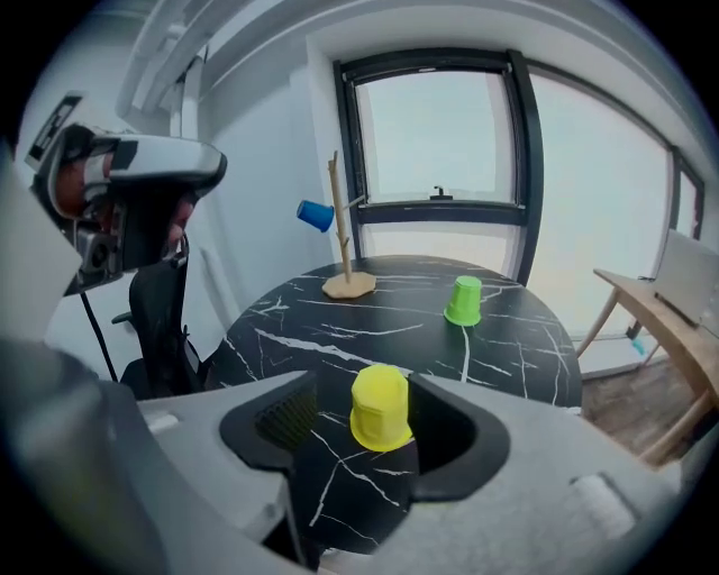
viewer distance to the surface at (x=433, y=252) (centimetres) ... 91
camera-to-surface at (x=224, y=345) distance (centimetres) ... 30
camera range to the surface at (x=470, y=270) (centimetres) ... 52
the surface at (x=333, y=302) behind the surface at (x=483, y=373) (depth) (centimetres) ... 22
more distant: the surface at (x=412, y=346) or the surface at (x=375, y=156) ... surface at (x=375, y=156)
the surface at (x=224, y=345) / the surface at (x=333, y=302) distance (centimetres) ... 27
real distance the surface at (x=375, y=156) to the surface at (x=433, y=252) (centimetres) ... 62
